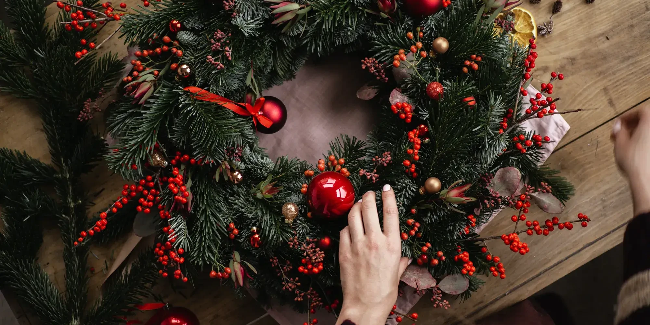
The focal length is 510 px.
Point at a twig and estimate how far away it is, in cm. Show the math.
Position in the image: (102, 41)
Edges: (74, 64), (121, 26)
Size in pixels = √((121 - 74)² + (64 - 26)²) = 60 px
True size ≈ 7.1 cm
Depth = focal length · true size / size in pixels = 510 · 7.1 / 60 = 60.4 cm
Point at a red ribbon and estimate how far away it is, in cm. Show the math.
Position in the image: (233, 105)
Edges: (184, 87), (272, 121)
Size in pixels = √((272 - 184)² + (121 - 87)²) = 94 px
True size ≈ 12.0 cm
Depth = focal length · true size / size in pixels = 510 · 12.0 / 94 = 65.1 cm
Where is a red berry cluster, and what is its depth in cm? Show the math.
Position in the image: (415, 148)
Edges: (408, 174), (420, 124)
Size in pixels = √((420 - 408)² + (174 - 124)²) = 51 px
True size ≈ 6.3 cm
Depth = focal length · true size / size in pixels = 510 · 6.3 / 51 = 63.0 cm
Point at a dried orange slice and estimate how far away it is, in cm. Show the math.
Position in the image: (520, 26)
Edges: (505, 13), (531, 37)
Size in pixels = √((531 - 505)² + (37 - 13)²) = 35 px
True size ≈ 5.5 cm
Depth = focal length · true size / size in pixels = 510 · 5.5 / 35 = 80.1 cm
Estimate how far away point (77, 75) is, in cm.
75.8
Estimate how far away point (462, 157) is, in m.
0.641
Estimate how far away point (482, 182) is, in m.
0.639
